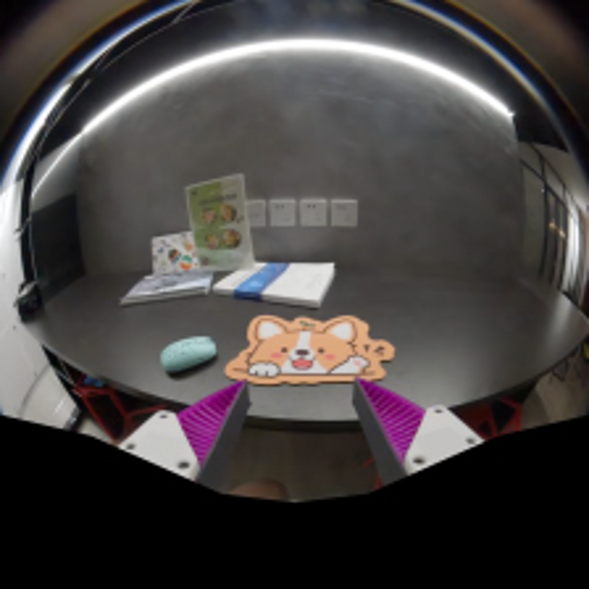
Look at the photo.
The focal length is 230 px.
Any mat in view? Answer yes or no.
yes
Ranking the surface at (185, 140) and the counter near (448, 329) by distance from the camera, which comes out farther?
the surface at (185, 140)
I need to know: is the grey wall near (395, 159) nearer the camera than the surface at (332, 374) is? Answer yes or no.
no
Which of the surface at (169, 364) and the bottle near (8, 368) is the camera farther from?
not in this picture
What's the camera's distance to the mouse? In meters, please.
0.339 m
